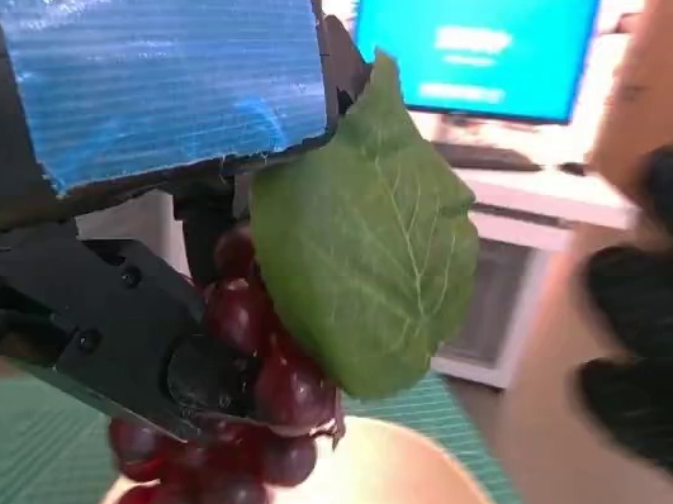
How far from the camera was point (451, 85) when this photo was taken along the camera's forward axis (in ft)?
3.522

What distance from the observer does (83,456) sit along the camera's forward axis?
358 mm

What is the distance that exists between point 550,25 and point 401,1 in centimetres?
30.7

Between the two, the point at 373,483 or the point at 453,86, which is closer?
the point at 373,483

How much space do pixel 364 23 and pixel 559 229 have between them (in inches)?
24.82

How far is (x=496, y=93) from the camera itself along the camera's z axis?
106.6 centimetres

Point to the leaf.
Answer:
[368, 262]

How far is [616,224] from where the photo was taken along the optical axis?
42.32 inches

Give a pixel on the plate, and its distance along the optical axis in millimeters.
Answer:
(393, 489), 340 millimeters

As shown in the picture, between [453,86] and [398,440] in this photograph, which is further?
[453,86]

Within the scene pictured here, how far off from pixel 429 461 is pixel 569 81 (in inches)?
37.60

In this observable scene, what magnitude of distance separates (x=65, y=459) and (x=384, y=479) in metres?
0.227

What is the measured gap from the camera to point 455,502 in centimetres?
31.4

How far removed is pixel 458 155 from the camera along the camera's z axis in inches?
48.45

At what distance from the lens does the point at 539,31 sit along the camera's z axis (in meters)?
1.004

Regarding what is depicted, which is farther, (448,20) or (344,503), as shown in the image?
(448,20)

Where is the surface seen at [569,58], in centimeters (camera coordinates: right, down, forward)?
(47.9, -39.7, 101.2)

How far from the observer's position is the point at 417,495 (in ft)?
1.089

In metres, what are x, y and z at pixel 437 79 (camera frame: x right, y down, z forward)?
(0.220, -0.376, 1.071)
